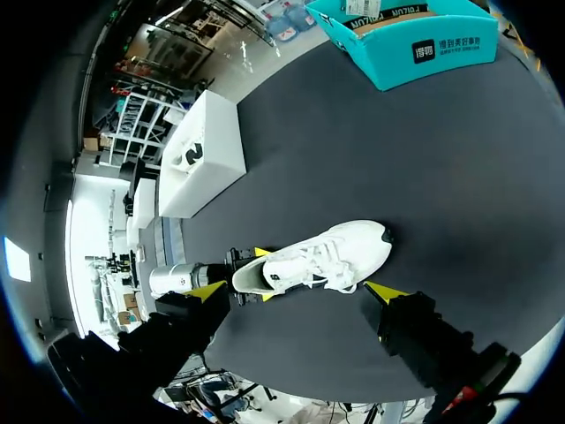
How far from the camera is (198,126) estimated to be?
0.532m

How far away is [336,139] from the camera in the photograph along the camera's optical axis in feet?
1.146

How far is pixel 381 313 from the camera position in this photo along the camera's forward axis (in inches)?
2.91

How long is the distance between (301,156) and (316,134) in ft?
0.198

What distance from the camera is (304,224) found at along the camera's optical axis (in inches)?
15.03

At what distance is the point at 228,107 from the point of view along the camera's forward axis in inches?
20.05

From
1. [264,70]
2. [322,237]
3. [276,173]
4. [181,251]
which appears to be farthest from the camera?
[264,70]

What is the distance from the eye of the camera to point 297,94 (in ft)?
1.355

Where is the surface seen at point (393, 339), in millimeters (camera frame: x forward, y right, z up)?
(60, 43, -54)

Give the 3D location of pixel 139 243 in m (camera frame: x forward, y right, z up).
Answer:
(1.478, -1.702, -0.283)

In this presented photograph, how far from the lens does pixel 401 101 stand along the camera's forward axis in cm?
27.2

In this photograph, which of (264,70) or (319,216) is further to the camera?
(264,70)

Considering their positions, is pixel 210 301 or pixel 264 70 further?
pixel 264 70

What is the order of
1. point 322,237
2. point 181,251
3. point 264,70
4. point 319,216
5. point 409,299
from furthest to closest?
point 264,70 > point 181,251 > point 319,216 > point 322,237 > point 409,299

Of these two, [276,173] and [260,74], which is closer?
[276,173]

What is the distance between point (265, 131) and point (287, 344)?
565 mm

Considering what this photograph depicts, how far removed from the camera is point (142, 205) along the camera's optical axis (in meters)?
1.013

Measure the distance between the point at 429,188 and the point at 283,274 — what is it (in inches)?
11.12

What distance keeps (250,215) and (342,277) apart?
29.6 centimetres

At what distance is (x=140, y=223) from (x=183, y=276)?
4.074ft

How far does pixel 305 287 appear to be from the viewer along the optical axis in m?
0.369

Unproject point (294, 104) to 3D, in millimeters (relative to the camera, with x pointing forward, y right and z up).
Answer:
(415, -4, 290)

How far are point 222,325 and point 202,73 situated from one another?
4760mm
